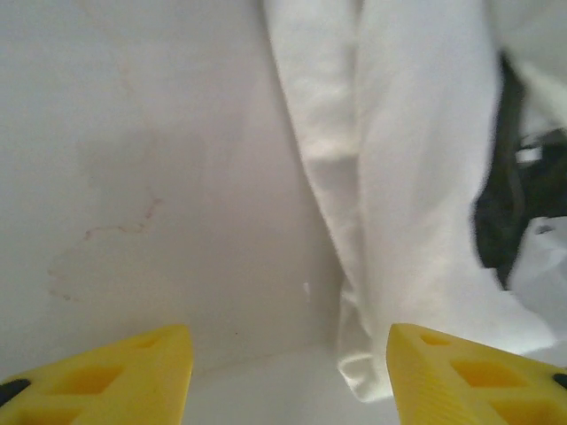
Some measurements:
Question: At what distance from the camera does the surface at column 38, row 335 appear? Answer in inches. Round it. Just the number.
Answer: 4

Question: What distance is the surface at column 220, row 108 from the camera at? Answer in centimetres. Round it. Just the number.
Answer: 10

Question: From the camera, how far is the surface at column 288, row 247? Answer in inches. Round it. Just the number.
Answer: 4

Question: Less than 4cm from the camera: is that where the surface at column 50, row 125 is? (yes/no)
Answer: no

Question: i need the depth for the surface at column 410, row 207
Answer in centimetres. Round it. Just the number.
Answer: 11

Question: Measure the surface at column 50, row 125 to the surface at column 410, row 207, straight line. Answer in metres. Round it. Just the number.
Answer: 0.10

